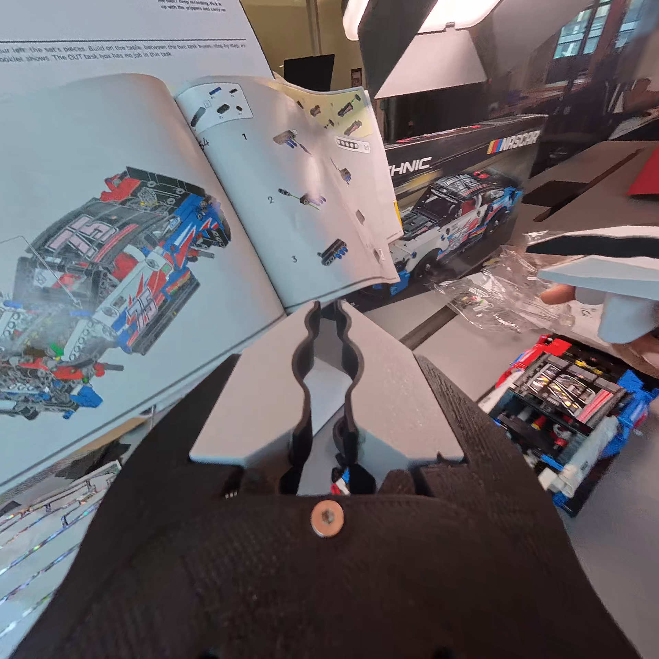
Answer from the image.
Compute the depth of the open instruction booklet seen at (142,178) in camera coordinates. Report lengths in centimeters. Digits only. 18.7
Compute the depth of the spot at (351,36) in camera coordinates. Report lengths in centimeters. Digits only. 34.1
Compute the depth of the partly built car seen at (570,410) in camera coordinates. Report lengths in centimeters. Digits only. 26.2
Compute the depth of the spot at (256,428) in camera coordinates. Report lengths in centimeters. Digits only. 7.1
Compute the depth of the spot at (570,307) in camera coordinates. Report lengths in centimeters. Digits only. 40.0
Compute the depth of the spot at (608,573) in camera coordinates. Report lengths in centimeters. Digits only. 22.5
